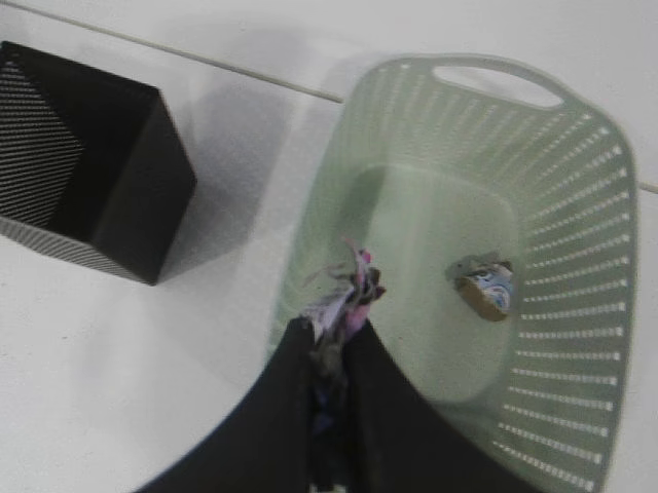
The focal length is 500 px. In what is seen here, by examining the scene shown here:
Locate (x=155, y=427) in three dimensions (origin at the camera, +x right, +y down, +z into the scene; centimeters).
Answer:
(-9.6, 11.0, 27.9)

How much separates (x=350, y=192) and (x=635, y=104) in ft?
0.72

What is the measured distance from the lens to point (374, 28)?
360 millimetres

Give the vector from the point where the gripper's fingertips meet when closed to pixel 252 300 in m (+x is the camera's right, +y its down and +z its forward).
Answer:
(-0.046, 0.019, 0.181)

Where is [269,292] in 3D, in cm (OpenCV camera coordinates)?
(-3.7, 4.0, 30.4)

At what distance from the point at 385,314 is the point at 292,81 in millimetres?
167

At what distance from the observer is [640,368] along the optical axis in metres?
0.31

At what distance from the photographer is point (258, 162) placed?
325mm

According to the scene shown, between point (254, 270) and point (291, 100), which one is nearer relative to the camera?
point (254, 270)

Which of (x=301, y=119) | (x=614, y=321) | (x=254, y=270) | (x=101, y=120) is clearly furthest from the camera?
(x=301, y=119)

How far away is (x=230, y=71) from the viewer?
1.117 ft

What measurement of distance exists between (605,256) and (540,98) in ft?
0.49

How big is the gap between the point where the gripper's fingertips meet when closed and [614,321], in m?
0.17

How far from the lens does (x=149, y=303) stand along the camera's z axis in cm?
29.6

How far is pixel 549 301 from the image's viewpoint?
28.4cm

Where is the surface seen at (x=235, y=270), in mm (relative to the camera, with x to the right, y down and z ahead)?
(-57, 27, 305)

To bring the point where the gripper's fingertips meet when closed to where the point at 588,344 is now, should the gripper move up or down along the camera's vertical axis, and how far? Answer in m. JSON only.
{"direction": "down", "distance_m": 0.031}

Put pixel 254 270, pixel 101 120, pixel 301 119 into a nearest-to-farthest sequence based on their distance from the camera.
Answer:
pixel 101 120, pixel 254 270, pixel 301 119

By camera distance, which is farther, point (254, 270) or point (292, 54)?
point (292, 54)

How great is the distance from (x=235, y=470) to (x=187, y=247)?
0.26 metres

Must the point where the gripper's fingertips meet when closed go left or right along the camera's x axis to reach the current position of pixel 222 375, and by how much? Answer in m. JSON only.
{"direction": "left", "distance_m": 0.061}

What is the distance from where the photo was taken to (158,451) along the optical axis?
276mm

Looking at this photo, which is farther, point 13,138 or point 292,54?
point 292,54

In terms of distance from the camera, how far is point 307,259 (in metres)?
0.29

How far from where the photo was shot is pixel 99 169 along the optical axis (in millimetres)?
304

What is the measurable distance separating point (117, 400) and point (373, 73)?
22.3 centimetres

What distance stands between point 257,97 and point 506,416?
0.25 metres
